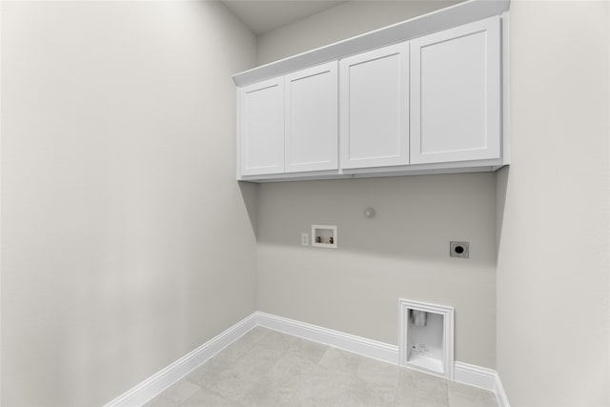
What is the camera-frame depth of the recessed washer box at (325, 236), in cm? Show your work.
Edge pixels: (311, 236), (337, 236)
Real size parallel to the image plane ≈ 23.0 cm
Apparent size = 337 - 311 = 26 px
Focal length ≈ 240 px
Depth = focal length × real size / apparent size = 240 × 23.0 / 26 = 212.3 cm
